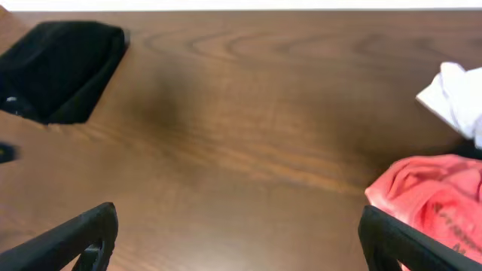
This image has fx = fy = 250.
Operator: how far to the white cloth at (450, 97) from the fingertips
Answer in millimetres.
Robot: 389 mm.
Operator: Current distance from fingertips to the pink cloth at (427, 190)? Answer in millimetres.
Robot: 272 mm.
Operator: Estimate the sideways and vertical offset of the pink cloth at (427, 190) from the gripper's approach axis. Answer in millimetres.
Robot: Right by 207 mm and down by 96 mm.
